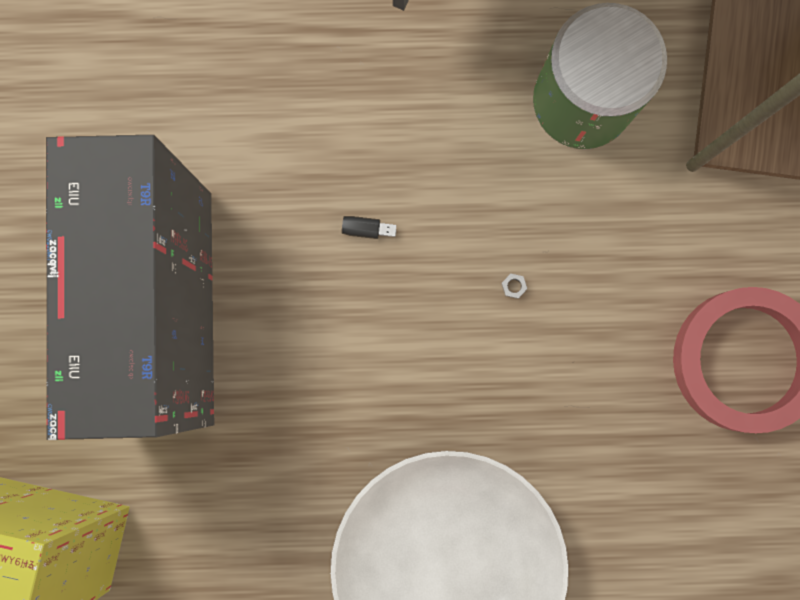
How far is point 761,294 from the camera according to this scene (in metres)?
0.795

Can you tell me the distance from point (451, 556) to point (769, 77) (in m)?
0.415

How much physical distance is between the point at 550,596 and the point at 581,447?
10.8cm

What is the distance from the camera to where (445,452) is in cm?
76.9

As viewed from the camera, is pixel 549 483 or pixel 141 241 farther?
pixel 549 483

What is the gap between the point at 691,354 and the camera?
792 mm

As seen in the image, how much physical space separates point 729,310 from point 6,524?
49.5 cm

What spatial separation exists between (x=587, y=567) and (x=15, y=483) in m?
0.409

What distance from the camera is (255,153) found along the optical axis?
0.827 m

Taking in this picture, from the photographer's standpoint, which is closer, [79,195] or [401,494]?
[79,195]

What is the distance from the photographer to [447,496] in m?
0.802

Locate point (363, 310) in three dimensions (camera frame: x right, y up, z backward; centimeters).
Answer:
(-2.6, -0.8, -81.8)

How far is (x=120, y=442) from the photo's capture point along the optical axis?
2.660 ft

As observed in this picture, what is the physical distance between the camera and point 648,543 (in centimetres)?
80.6

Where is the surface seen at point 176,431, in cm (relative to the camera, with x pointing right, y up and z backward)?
(-13.3, -7.8, -67.4)

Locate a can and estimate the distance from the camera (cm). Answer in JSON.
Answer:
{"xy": [599, 75], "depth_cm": 72.0}

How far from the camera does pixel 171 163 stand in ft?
2.228

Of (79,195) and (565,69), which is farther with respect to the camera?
(565,69)
